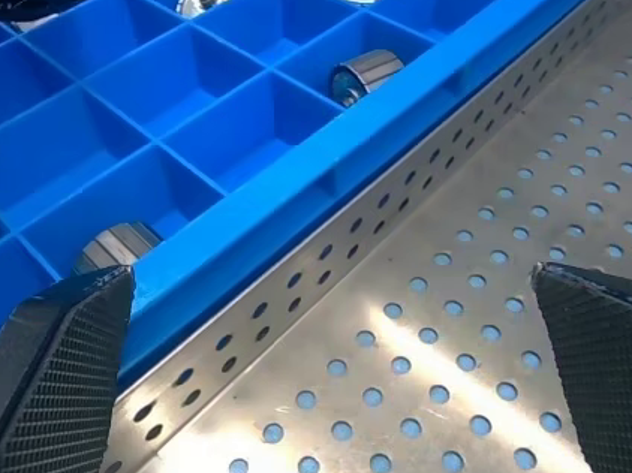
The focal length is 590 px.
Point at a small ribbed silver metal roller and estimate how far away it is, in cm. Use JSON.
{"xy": [119, 246], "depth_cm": 18.9}
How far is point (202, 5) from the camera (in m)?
0.298
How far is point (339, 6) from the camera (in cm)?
27.8
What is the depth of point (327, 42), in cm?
26.1
